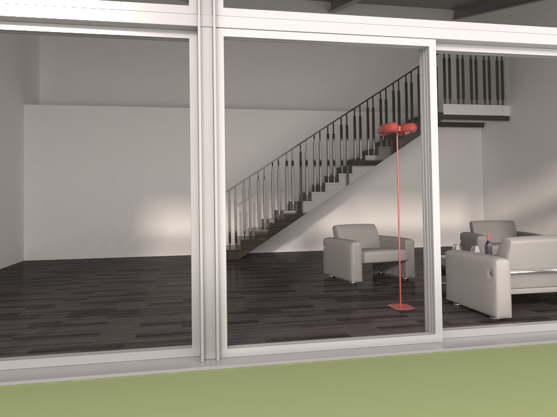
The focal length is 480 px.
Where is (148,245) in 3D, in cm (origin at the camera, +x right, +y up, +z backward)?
(-260, -110, -962)

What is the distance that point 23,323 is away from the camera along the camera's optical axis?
14.0 feet

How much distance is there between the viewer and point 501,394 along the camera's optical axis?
2569 mm

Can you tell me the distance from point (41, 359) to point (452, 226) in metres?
9.49

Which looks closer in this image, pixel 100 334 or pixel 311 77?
pixel 100 334

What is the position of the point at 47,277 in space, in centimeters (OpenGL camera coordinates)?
(-337, -127, -702)

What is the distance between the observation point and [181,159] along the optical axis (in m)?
9.78

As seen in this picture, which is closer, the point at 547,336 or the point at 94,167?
the point at 547,336

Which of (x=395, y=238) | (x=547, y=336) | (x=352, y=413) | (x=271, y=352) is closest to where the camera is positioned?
(x=352, y=413)

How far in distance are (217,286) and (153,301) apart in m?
2.33

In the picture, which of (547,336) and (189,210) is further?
(189,210)

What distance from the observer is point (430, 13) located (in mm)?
11987

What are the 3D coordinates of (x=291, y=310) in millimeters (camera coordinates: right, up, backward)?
(122, -1161, -4617)

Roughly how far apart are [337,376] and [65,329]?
2447mm

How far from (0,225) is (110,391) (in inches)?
257

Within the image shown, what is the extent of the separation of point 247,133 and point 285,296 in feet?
17.5

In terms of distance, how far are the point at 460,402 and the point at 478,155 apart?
9.47m

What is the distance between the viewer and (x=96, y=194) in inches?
373

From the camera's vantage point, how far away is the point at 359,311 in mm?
4553

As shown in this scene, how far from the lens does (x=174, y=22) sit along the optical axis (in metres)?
3.17

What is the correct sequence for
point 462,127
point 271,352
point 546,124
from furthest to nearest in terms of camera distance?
1. point 462,127
2. point 546,124
3. point 271,352

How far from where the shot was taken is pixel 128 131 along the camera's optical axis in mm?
9608

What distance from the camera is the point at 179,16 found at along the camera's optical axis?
3.18 metres
